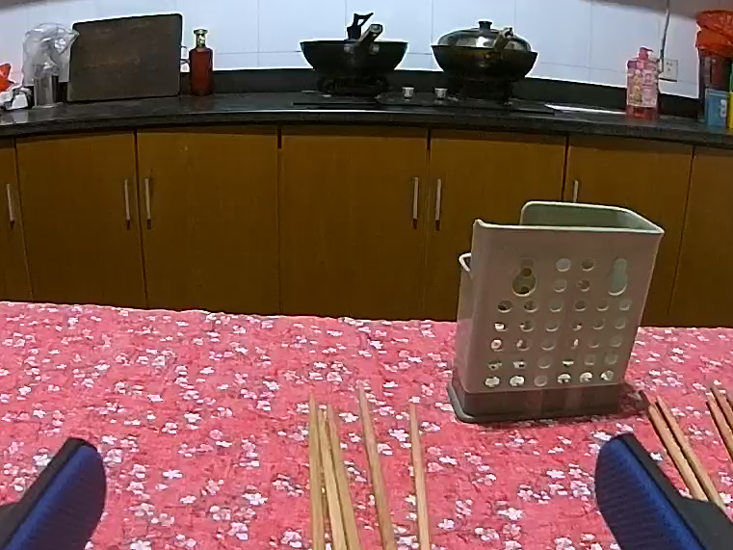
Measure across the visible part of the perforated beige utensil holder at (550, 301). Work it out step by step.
Real size: about 15.7 cm
Opposite edges: (547, 417), (564, 203)
Apparent size = sqrt((564 - 547)^2 + (417 - 203)^2) = 215 px
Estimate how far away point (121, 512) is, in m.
0.298
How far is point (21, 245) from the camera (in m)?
1.527
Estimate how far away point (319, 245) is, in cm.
156.0
